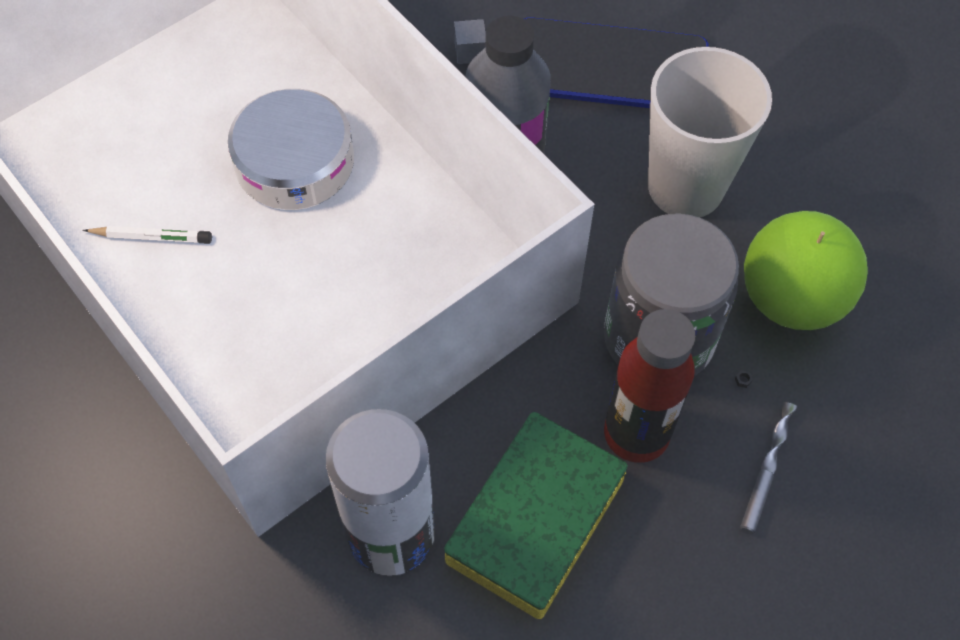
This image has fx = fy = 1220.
range the spot at (433, 253) to the phone at (605, 59): 20.8 centimetres
the phone at (605, 59) camera distance: 91.3 centimetres
the spot at (864, 575) → the cube at (469, 39) length: 46.4 centimetres
the cube at (469, 39) depth: 90.3 centimetres
closer: the can at (383, 490) or the cup at (704, 109): the can
farther item, the spot at (864, 575) vs the spot at (812, 11): the spot at (812, 11)
estimated 3D distance, the spot at (266, 482) to the cup at (704, 109): 38.9 centimetres
